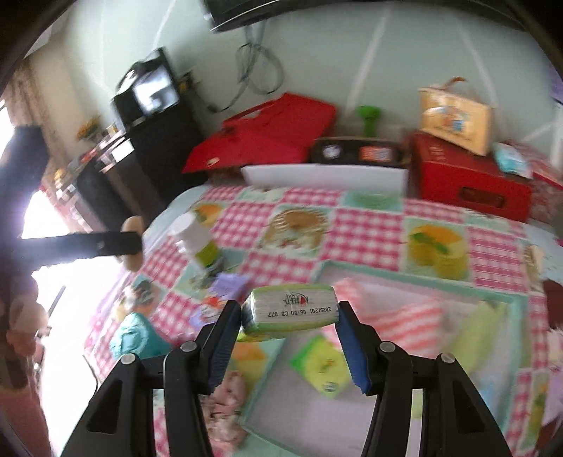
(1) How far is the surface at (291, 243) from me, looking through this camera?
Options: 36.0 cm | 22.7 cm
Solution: 36.0 cm
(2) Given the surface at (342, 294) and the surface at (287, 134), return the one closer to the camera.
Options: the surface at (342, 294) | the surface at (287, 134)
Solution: the surface at (342, 294)
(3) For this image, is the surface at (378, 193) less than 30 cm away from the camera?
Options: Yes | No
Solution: No
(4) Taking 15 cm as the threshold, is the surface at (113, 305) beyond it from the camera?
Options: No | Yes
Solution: Yes
